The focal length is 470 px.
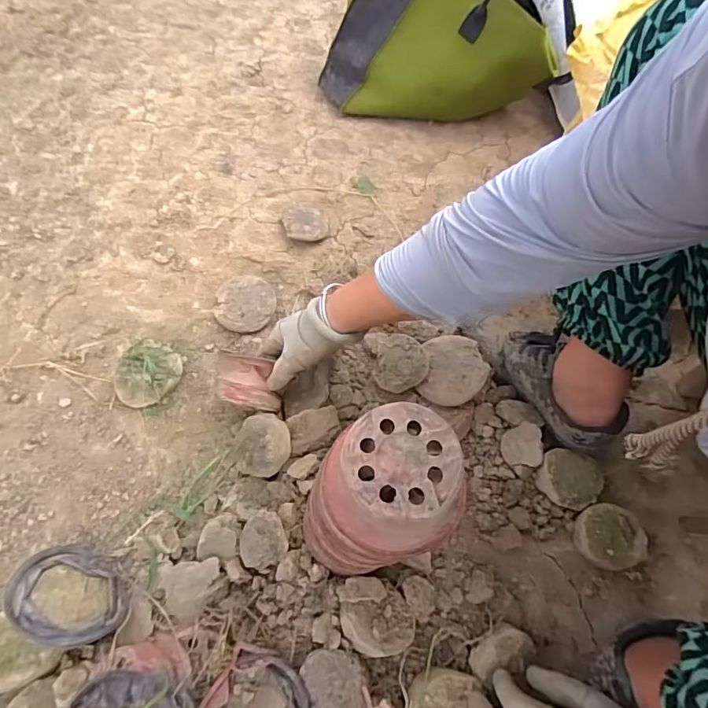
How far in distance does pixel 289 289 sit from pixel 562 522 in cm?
46.9

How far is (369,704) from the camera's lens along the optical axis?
1.372 ft

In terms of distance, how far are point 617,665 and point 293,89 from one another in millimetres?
1034

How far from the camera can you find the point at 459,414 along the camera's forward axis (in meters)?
0.569

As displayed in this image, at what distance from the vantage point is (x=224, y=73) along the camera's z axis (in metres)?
0.963

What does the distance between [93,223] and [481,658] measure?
0.777 m

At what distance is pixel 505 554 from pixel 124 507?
428mm

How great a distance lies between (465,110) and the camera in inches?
35.12

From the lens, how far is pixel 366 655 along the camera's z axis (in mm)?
457

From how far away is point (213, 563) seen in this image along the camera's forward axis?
473 mm

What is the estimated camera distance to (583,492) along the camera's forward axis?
538 mm

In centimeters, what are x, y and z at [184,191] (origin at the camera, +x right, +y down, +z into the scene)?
(-28.0, -26.8, 78.0)

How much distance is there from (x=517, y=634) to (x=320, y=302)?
0.383m

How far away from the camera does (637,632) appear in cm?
44.9

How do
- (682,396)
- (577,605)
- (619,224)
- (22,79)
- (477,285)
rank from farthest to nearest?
1. (22,79)
2. (682,396)
3. (577,605)
4. (477,285)
5. (619,224)

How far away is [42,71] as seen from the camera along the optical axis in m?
0.945

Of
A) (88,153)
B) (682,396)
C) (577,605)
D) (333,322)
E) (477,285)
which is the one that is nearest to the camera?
(477,285)

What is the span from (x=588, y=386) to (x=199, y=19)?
1144 mm

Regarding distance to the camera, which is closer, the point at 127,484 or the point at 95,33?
the point at 127,484

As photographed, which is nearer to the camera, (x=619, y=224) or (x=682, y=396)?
(x=619, y=224)

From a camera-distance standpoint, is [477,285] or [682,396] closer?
[477,285]

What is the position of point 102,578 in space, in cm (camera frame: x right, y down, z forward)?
(-24.6, 22.0, 46.3)

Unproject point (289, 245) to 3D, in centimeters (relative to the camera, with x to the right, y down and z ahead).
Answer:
(-10.1, -16.9, 73.6)
